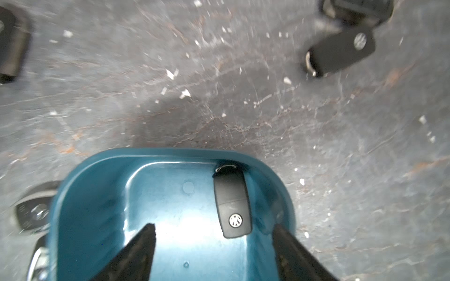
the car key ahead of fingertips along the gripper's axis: 2 inches
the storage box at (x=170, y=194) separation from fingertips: 3 inches
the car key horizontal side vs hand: right
